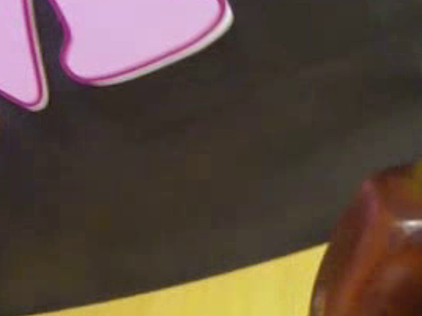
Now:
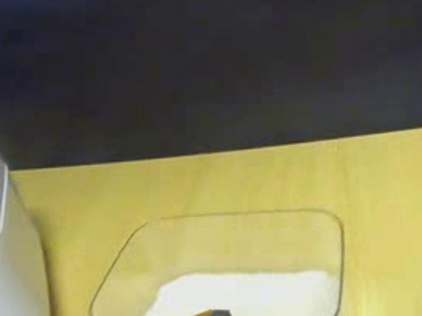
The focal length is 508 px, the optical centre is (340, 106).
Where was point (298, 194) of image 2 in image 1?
out of view
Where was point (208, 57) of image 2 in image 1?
[86, 213]
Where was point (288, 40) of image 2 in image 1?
[167, 176]
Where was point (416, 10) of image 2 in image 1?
[315, 101]
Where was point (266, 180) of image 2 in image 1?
out of view
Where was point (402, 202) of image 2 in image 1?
out of view
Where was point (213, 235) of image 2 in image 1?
out of view
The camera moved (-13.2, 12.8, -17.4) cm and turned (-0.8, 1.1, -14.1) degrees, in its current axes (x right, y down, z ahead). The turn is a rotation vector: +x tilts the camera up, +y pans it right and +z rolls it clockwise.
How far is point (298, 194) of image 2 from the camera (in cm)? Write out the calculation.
Match in image 1: out of view, so can't triangulate
Estimated depth ≈ 66.0 cm
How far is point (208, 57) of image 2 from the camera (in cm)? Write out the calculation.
Match in image 1: (86, 213)
Lens distortion: too large to triangulate
Estimated depth ≈ 66.8 cm
